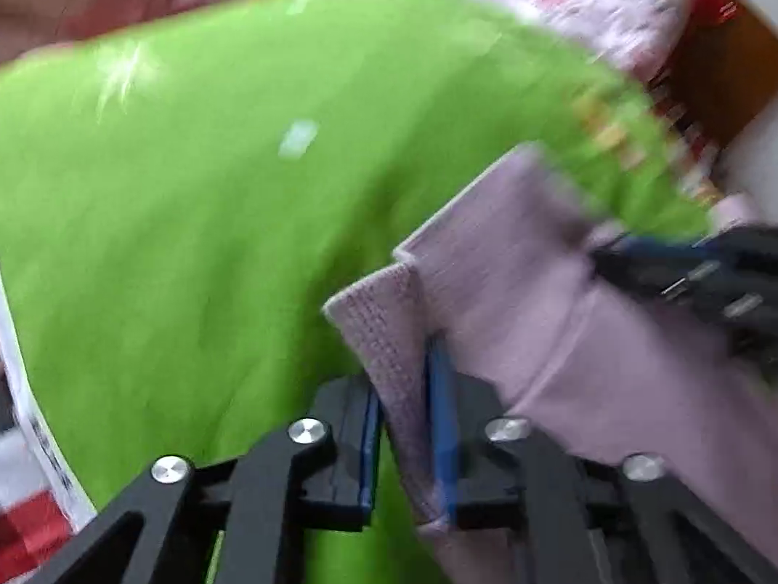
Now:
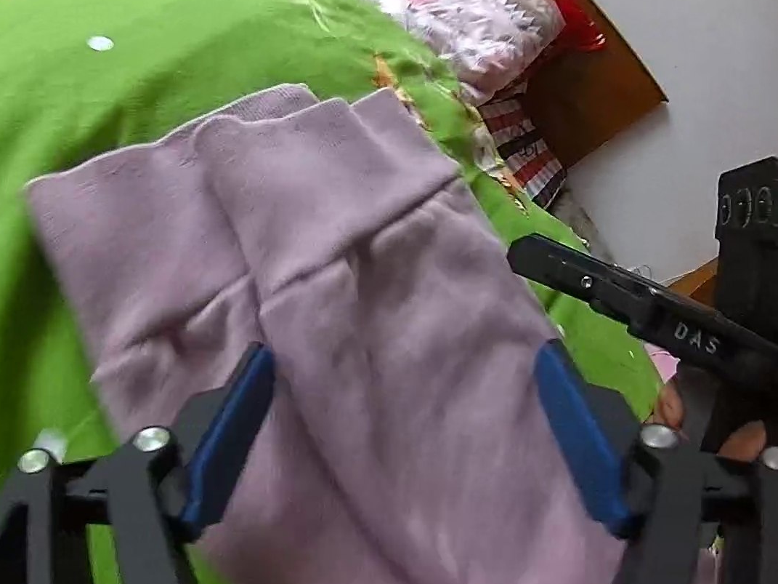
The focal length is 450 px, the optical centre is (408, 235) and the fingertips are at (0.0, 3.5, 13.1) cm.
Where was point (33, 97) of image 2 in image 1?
[233, 221]
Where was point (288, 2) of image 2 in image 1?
[478, 49]
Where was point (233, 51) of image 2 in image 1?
[449, 124]
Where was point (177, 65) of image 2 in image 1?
[398, 153]
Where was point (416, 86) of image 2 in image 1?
[625, 114]
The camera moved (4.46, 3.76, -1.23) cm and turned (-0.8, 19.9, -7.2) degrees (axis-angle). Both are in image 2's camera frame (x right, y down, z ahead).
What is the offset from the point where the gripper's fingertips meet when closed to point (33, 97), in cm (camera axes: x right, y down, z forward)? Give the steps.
Same point in image 1: (233, 221)
Lens distortion: too large to triangulate
Depth ≈ 11.9 cm
Right of the camera ≈ -14.1 cm
Down from the camera ≈ -5.2 cm
From the fingertips = (right, down, depth) − fingertips = (-14.1, -5.2, 11.9) − (0.0, 3.5, 13.1) = (-14.1, -8.7, -1.2) cm
Between the fingers? no
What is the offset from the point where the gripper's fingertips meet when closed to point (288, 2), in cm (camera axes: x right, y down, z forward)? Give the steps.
Same point in image 1: (478, 49)
Lens distortion: too large to triangulate
Depth ≈ 24.7 cm
Right of the camera ≈ -7.4 cm
Down from the camera ≈ -14.5 cm
From the fingertips = (right, down, depth) − fingertips = (-7.4, -14.5, 24.7) − (0.0, 3.5, 13.1) = (-7.4, -18.0, 11.6) cm
Between the fingers? no
